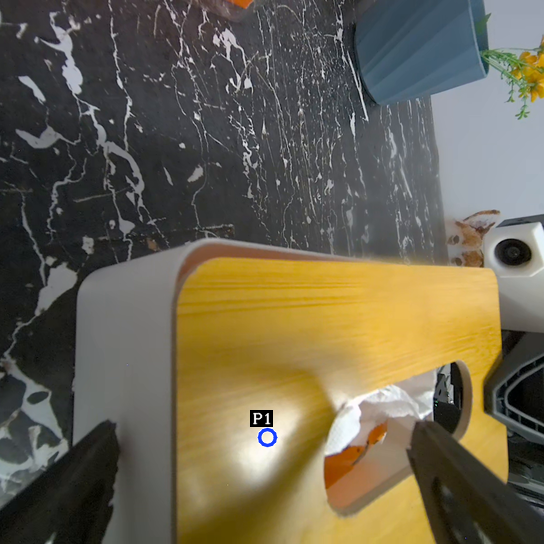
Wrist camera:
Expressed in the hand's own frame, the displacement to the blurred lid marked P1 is 1 millimeter left, 11 millimeters up and 8 millimeters back.
